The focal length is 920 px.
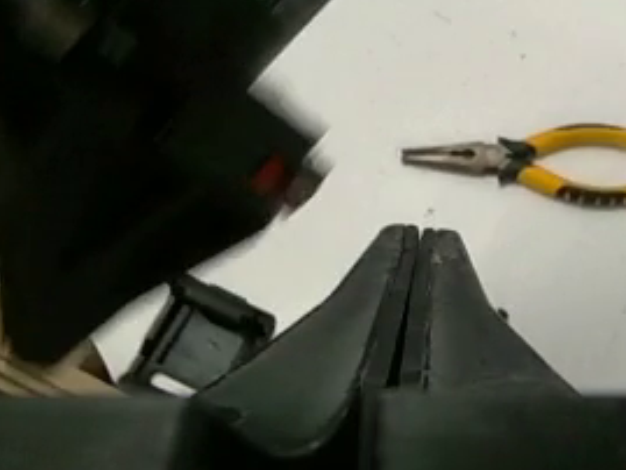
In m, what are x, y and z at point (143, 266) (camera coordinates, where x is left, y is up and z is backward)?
(0.041, -0.007, -0.238)

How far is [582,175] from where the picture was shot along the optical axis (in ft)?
1.98

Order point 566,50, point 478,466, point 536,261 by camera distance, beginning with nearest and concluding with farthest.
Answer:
point 478,466 → point 536,261 → point 566,50

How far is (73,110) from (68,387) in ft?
0.64

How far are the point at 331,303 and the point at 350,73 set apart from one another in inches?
22.05

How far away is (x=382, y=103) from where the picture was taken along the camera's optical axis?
0.64m

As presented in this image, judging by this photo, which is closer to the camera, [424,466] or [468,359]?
[424,466]

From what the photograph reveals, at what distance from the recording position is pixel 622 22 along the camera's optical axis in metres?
0.67

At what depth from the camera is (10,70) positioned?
18.5 centimetres

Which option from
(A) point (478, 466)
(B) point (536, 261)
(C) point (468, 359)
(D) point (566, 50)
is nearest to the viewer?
(A) point (478, 466)

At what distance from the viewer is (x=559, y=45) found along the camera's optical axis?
66.0 cm

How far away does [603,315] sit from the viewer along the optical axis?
1.812 feet

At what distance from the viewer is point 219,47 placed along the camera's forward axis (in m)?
0.19

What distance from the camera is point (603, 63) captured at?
0.65 m

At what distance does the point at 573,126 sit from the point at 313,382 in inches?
22.36

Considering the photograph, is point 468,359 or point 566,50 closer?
point 468,359

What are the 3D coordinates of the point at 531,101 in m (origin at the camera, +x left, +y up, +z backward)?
(-0.157, 0.095, -0.636)

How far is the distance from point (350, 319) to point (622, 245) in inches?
20.08

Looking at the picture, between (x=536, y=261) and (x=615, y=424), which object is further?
(x=536, y=261)

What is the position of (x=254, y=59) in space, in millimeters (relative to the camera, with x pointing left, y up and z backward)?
(12, 38, -197)

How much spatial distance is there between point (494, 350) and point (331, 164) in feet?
1.73

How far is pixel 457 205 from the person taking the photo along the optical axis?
59.7 cm

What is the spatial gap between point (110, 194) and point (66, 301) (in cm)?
3.5
